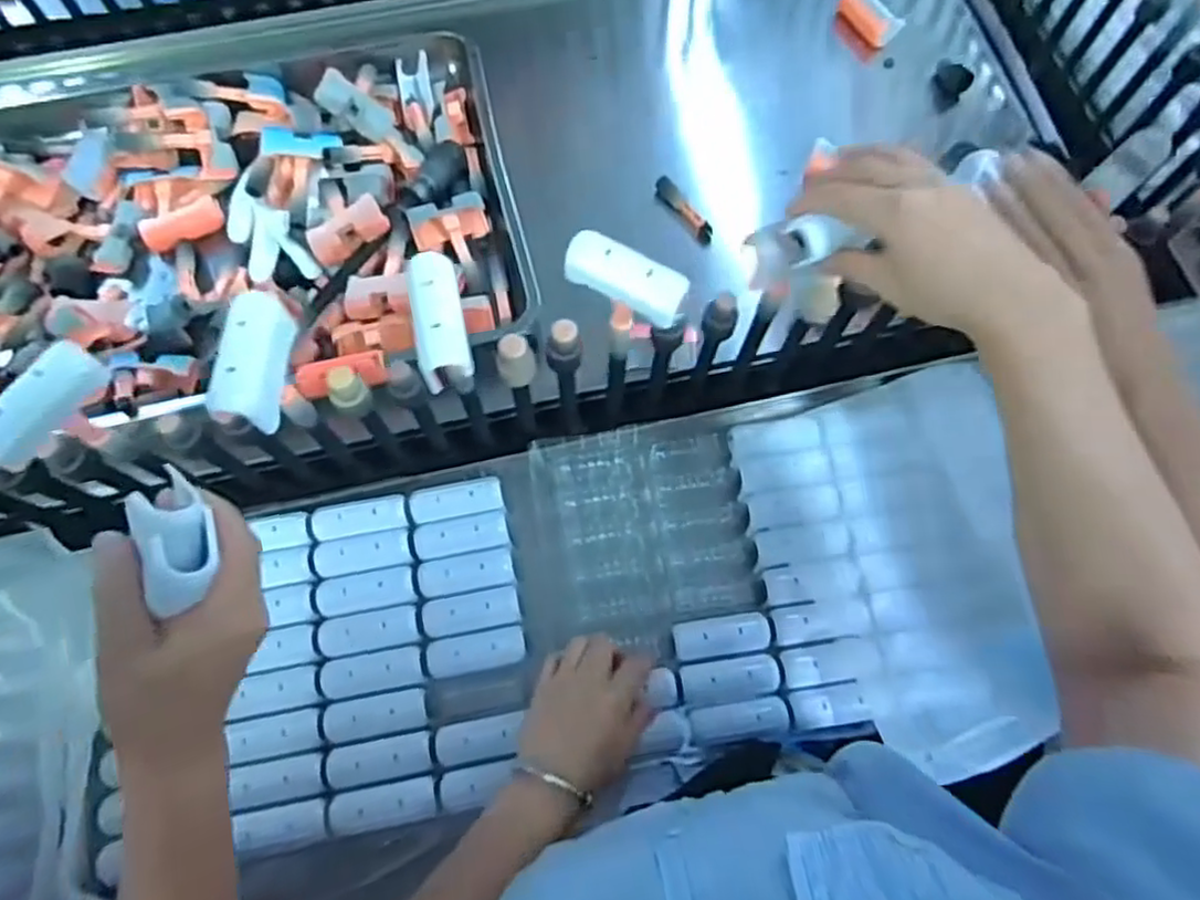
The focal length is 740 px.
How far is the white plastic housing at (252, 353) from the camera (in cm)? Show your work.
Edge pixels: (269, 291), (241, 418)
Physical size ≈ 7.6 cm
Apparent size = √((269 − 241)² + (418 − 291)²) = 130 px
Distance from the camera = focal length × physical size / apparent size = 740 × 7.6 / 130 = 43.3 cm
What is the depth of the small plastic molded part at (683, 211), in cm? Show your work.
Edge pixels: (656, 181), (711, 240)
Physical size ≈ 8.5 cm
Apparent size = √((711 − 656)² + (240 − 181)²) = 81 px
Distance from the camera = focal length × physical size / apparent size = 740 × 8.5 / 81 = 77.7 cm
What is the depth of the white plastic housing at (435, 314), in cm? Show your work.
Edge pixels: (418, 252), (443, 390)
Physical size ≈ 8.4 cm
Apparent size = √((443 − 418)² + (390 − 252)²) = 140 px
Distance from the camera = focal length × physical size / apparent size = 740 × 8.4 / 140 = 44.4 cm
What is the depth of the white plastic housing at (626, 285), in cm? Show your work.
Edge pixels: (567, 248), (684, 308)
Physical size ≈ 8.0 cm
Apparent size = √((684 − 567)² + (308 − 248)²) = 131 px
Distance from the camera = focal length × physical size / apparent size = 740 × 8.0 / 131 = 45.2 cm
